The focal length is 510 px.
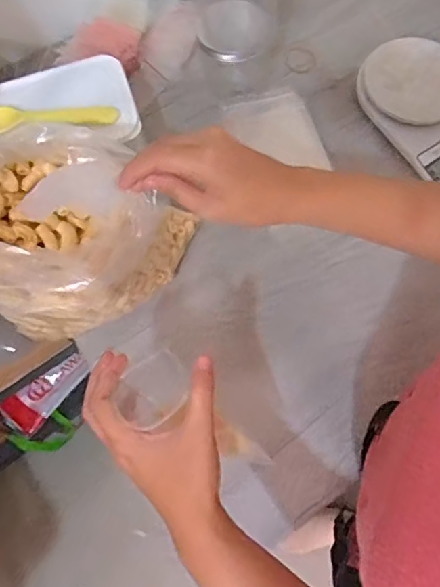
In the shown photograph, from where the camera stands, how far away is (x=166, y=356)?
0.585 metres

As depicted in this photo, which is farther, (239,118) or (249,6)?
(239,118)

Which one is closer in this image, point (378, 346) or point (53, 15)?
point (378, 346)

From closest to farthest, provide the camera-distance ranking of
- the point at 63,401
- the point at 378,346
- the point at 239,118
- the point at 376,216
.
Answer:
the point at 376,216, the point at 378,346, the point at 239,118, the point at 63,401

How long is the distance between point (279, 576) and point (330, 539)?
1.162ft

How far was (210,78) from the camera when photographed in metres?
0.653

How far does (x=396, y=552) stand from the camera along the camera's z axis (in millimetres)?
283

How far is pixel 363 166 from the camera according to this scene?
2.034 feet

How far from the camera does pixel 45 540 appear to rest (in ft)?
4.623

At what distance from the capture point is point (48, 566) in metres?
1.399

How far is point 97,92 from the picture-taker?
579 mm

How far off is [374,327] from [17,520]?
114.5cm

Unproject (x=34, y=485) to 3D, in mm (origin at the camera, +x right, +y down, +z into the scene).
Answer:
(-440, 445, 1414)

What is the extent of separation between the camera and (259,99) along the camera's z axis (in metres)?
0.641

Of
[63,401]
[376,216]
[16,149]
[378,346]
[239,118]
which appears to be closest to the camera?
[376,216]

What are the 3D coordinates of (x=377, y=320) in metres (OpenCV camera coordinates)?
(0.180, 0.028, 0.576)

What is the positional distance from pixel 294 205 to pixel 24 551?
1311mm

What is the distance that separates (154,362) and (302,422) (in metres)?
0.169

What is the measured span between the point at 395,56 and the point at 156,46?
0.334 meters

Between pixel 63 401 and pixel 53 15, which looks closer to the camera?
pixel 53 15

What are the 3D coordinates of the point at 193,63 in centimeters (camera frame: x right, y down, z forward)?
(-3.6, -31.6, 66.1)

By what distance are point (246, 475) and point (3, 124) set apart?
1.509 ft

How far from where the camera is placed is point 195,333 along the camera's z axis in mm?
595
